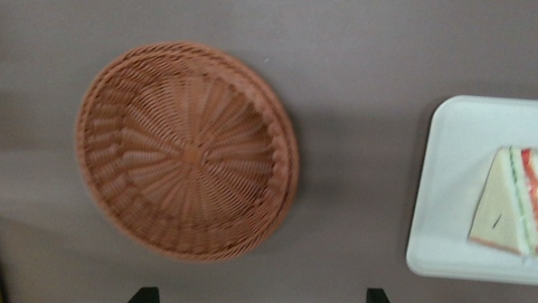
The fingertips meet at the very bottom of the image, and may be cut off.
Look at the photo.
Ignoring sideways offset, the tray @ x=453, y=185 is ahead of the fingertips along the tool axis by 13 inches.
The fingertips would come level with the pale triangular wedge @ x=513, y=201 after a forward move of 12 inches.
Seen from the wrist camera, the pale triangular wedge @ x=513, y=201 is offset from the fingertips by 12 inches right.
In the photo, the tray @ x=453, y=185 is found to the right of the gripper.
